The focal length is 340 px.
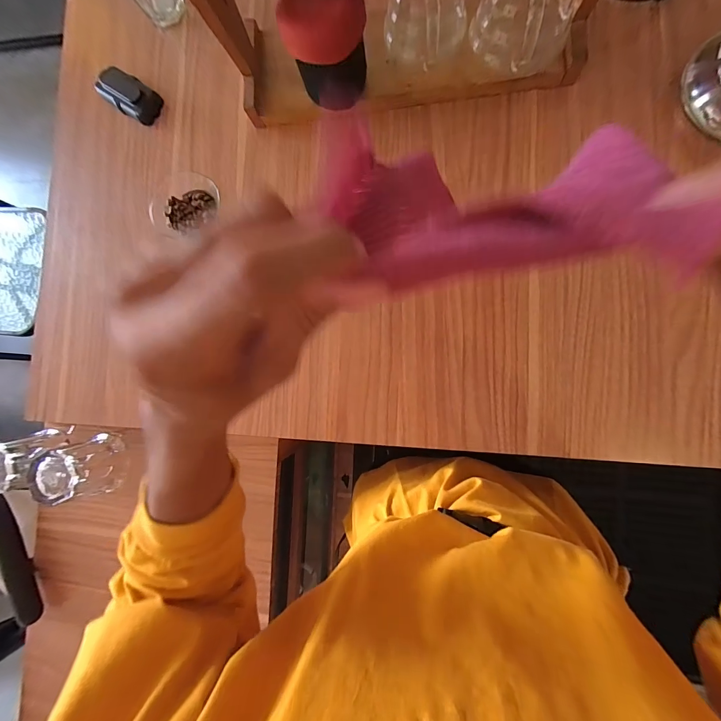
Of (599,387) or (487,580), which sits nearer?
(487,580)

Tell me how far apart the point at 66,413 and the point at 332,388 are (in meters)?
0.44

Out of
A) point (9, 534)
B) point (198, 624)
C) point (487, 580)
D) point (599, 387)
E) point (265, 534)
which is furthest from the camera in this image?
point (9, 534)

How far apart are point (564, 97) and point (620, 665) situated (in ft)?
1.93

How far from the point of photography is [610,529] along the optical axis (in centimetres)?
131.3

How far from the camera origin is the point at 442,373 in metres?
0.44

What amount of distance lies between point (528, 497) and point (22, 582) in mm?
779

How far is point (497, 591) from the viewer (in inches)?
10.65

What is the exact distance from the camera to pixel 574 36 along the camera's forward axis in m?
0.41

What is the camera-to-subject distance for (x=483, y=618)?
0.25 meters

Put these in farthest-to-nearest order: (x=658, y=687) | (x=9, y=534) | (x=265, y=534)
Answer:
1. (x=9, y=534)
2. (x=265, y=534)
3. (x=658, y=687)

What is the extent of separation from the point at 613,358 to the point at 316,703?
447 mm

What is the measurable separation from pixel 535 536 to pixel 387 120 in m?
0.53

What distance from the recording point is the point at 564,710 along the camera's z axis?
18.7 centimetres

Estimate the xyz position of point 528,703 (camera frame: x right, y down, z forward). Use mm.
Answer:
(93, 190, 189)

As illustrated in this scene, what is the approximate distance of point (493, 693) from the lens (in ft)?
0.64

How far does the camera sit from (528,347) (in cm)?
43.1

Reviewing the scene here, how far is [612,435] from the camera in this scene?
40.8cm

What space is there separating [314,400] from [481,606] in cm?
29.2

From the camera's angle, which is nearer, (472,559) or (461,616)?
(461,616)

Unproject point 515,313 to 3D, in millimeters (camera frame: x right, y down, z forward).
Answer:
(199, -60, 437)

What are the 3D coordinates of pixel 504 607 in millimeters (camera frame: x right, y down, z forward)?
(109, 186, 257)

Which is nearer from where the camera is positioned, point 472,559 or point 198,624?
point 198,624
